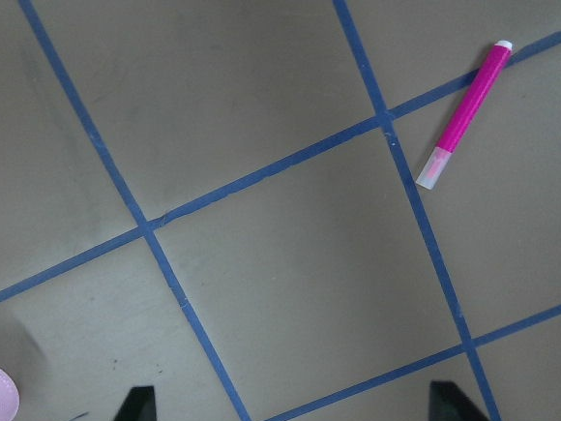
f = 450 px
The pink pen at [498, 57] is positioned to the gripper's right.
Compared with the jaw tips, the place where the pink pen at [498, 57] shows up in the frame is higher.
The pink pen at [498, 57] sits 367 millimeters from the camera.
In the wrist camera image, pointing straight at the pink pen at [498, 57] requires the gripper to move up.
